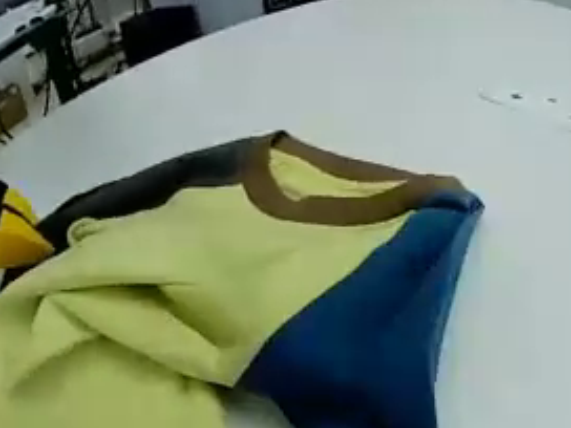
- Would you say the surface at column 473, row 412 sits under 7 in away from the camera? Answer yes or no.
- yes
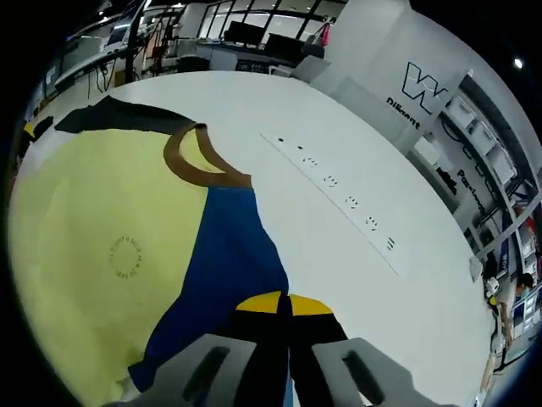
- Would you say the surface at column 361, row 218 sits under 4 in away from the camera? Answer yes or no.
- no
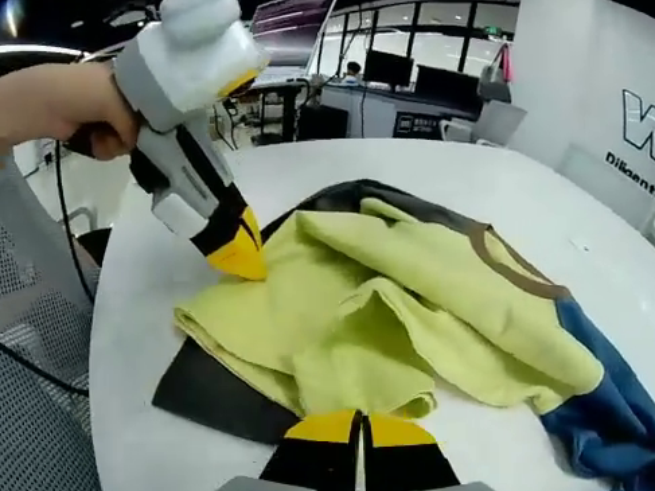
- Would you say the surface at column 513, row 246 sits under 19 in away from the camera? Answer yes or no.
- yes
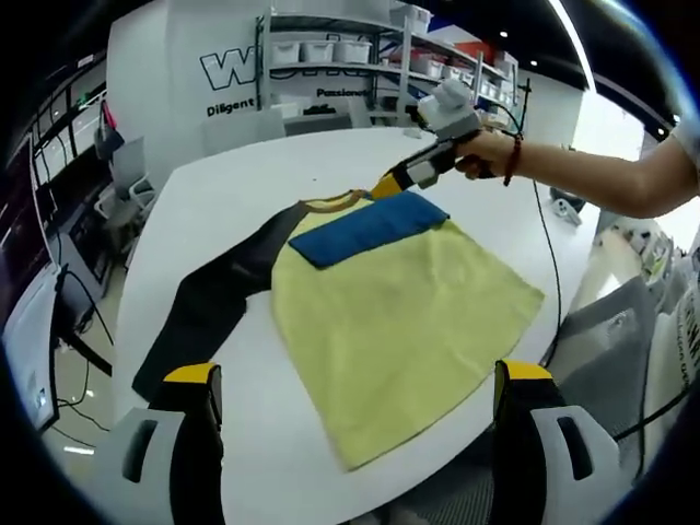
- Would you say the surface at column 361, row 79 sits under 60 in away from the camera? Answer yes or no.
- no
